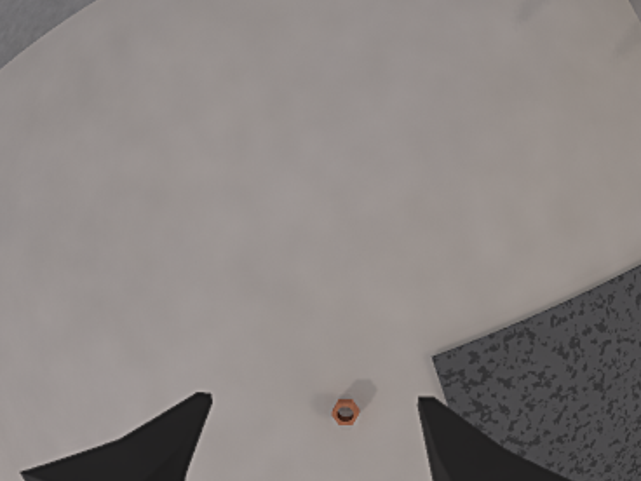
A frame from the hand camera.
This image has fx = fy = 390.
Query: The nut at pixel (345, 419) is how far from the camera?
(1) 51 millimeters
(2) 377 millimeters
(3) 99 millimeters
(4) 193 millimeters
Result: 4
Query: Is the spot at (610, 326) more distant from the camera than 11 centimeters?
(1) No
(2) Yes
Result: 2
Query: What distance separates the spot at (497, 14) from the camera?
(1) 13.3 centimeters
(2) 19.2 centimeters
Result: 2
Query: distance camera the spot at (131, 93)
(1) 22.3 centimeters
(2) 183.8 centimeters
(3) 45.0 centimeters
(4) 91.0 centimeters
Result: 1
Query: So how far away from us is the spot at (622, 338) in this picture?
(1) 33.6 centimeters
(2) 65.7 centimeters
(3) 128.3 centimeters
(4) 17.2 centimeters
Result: 4
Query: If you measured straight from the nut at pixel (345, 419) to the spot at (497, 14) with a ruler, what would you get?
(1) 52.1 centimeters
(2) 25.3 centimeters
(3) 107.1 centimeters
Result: 2
